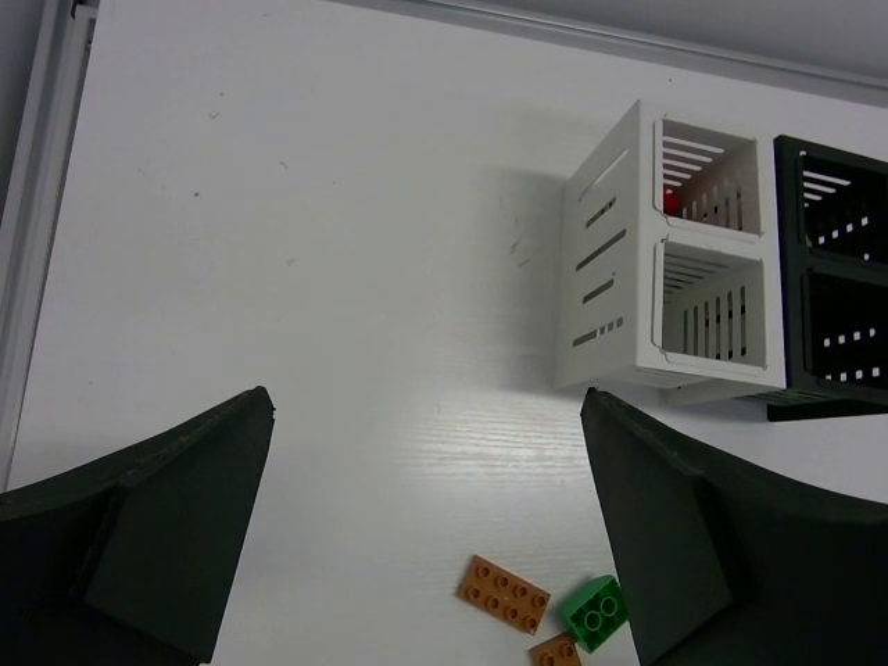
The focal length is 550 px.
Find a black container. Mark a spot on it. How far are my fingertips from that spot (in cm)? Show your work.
Where the fingertips would meet: pixel (424, 401), depth ~ 14.9 cm
Black container: pixel (849, 364), depth ~ 41.1 cm
Forward = object depth - fingertip depth = 41.1 - 14.9 = 26.2 cm
Right of the fingertips ~ 31.3 cm
Down from the fingertips ~ 0.5 cm
Straight-line distance = sqrt(forward**2 + right**2 + down**2) = sqrt(26.2**2 + 31.3**2 + 0.5**2) = 40.8 cm
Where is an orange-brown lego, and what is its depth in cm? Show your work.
Location: (507, 594)
Edges: (463, 574), (543, 615)
Apparent size = sqrt((543 - 463)**2 + (615 - 574)**2) = 90 px
Actual size ~ 6.8 cm
Distance from the camera = focal length * actual size / apparent size = 550 * 6.8 / 90 = 41.6 cm
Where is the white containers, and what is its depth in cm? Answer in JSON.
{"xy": [607, 264], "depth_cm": 38.3}
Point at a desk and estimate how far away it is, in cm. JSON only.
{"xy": [347, 278], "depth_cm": 42.9}
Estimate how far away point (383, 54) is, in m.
0.483
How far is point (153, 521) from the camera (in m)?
0.090
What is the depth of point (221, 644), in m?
0.355
